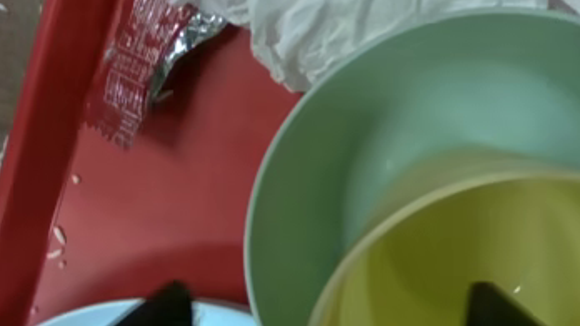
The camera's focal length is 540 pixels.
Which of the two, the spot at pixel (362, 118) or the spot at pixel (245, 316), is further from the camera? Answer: The spot at pixel (245, 316).
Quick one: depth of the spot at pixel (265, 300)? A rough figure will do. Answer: 14 cm.
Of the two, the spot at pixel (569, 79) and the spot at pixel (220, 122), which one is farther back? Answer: The spot at pixel (220, 122).
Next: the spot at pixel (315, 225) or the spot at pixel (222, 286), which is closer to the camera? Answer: The spot at pixel (315, 225).
